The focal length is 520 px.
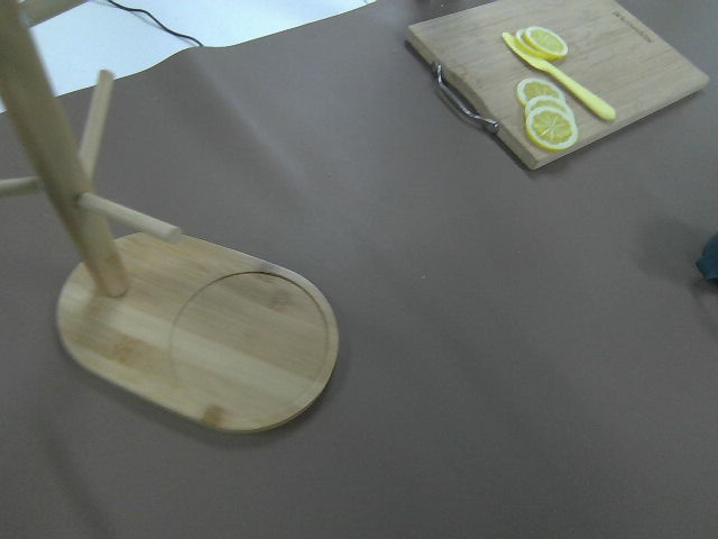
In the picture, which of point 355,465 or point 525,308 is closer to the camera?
point 355,465

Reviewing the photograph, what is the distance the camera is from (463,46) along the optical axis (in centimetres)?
62.7

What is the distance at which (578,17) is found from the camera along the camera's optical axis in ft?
2.292

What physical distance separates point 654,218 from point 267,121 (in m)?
0.418

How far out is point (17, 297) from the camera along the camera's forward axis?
0.403 m

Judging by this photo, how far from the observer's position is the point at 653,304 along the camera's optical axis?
49.0 centimetres

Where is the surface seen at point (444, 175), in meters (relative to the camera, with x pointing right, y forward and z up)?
(0.088, 0.536, 0.100)

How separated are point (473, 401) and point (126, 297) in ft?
0.934

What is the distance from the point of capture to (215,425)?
0.366m

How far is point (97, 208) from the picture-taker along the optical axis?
0.988 ft

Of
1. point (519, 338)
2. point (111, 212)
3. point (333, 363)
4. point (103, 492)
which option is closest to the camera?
point (111, 212)

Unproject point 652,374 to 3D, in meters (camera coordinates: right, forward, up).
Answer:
(0.254, 0.452, -0.088)

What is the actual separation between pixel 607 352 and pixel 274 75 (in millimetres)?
439

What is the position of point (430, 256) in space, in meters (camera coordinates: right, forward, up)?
(0.065, 0.481, 0.015)

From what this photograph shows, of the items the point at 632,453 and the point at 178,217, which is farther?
the point at 178,217

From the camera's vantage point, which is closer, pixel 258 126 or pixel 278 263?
pixel 278 263

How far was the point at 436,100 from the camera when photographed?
59.4cm

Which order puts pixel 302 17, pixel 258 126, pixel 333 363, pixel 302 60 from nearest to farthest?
1. pixel 333 363
2. pixel 258 126
3. pixel 302 60
4. pixel 302 17

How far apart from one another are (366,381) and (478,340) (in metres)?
0.105

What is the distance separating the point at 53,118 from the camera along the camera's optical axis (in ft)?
0.862

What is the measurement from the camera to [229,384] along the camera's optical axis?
38.3 cm

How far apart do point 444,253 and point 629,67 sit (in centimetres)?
39.3

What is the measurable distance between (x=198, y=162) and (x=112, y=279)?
0.161 metres
